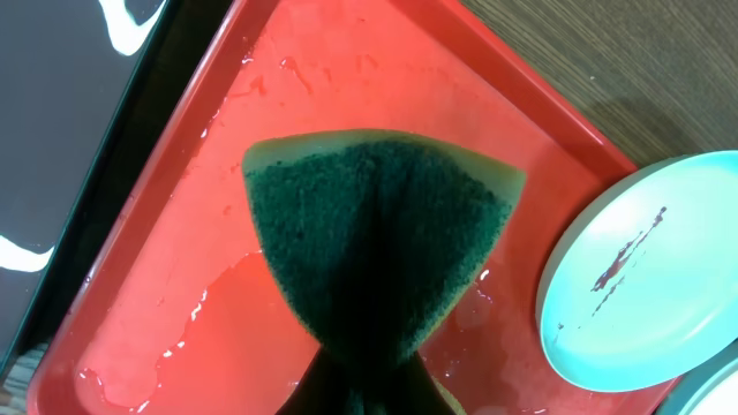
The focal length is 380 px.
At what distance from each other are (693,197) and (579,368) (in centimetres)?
14.4

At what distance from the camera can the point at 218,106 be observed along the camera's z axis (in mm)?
175

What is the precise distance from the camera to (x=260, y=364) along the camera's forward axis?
22.1 centimetres

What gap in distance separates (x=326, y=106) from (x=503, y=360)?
0.216 metres

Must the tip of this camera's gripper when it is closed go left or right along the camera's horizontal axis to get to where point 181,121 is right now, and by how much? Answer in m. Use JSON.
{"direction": "left", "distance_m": 0.080}

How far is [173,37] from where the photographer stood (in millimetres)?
162

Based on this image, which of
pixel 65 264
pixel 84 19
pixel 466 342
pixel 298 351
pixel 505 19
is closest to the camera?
pixel 84 19

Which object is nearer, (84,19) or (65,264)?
(84,19)

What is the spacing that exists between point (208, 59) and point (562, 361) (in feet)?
0.968

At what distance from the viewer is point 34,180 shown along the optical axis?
0.538 ft

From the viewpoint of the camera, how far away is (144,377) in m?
0.206

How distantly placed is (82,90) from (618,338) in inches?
14.65

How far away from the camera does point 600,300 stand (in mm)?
266

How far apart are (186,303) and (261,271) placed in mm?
42

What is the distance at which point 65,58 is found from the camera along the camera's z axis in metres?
0.155

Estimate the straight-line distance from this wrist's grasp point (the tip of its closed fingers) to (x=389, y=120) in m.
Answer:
0.130

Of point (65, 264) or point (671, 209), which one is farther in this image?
point (671, 209)

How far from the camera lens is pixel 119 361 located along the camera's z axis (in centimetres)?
19.9

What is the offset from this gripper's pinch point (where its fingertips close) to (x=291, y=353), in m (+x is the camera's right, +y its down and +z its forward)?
(-0.047, 0.053, 0.129)

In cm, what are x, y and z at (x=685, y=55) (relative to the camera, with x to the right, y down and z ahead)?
(20.1, -9.7, 23.6)

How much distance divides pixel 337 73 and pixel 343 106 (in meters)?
0.016

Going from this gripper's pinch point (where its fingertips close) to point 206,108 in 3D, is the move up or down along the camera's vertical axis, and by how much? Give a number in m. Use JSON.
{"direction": "up", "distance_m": 0.079}

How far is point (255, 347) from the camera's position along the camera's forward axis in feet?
0.712

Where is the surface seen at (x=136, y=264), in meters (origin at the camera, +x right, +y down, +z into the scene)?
(-0.117, 0.028, 0.186)

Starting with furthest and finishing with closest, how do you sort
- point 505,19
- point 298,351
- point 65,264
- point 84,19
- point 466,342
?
point 466,342
point 298,351
point 505,19
point 65,264
point 84,19

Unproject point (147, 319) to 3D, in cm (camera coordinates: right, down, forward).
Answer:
(-11.8, 5.9, 19.6)
